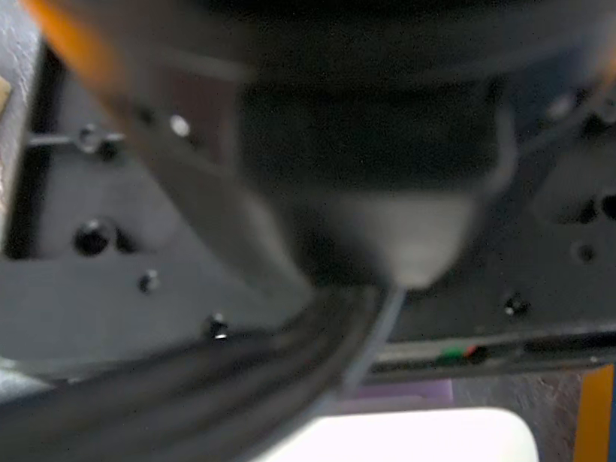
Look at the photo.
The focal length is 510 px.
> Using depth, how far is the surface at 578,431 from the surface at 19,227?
6.6 in
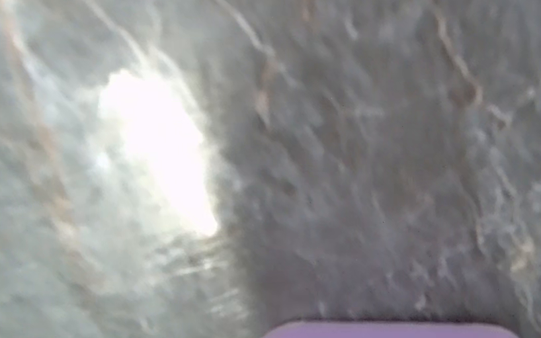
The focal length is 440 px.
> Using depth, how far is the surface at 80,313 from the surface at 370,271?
1.9 in
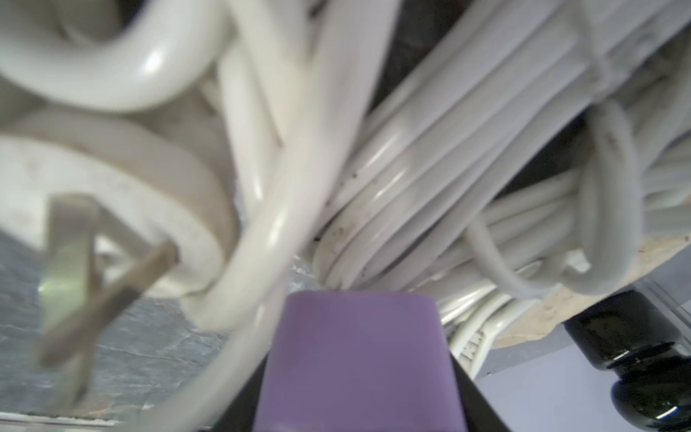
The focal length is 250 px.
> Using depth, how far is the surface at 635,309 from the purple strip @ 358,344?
15.0 in
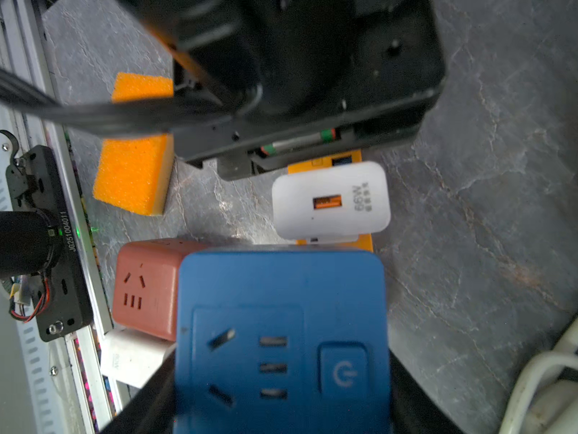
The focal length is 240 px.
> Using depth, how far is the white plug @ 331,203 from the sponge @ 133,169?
7.6 in
